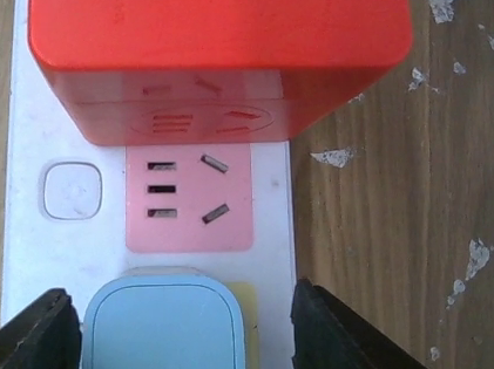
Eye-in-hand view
Guess how far the white button at (70,183) is from the lens. [cm] Answer in JSON.
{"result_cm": 12.3}
How much jaw opening does the white button at (70,183) require in cm? Answer in JSON.
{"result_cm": 1.5}
Taking depth into account, what's the distance between the socket at (188,191) and the white button at (70,183) in cm? Answer in JSON.
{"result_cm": 3.1}
